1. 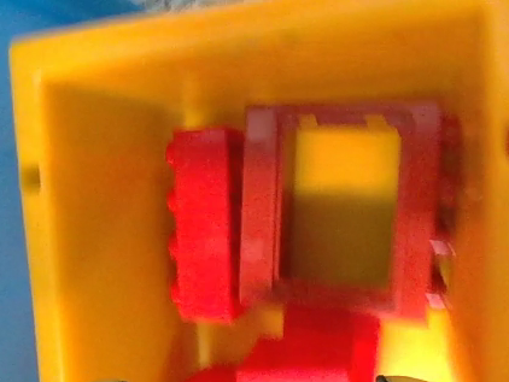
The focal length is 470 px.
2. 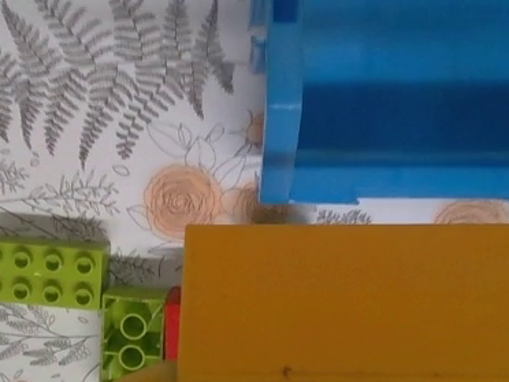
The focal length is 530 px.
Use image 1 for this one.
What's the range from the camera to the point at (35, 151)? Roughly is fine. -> 12 cm
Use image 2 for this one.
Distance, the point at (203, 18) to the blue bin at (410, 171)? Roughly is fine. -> 13 cm
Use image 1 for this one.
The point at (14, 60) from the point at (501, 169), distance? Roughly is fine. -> 11 cm
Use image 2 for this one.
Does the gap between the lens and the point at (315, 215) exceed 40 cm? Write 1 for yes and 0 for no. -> 0
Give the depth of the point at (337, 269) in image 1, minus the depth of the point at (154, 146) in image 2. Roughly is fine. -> -10 cm
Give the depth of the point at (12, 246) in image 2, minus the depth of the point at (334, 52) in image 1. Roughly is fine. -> 15 cm
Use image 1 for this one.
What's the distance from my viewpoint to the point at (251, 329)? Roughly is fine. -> 18 cm
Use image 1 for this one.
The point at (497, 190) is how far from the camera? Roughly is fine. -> 9 cm
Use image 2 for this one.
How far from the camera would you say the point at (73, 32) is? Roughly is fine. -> 27 cm
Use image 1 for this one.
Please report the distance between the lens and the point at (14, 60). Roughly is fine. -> 12 cm
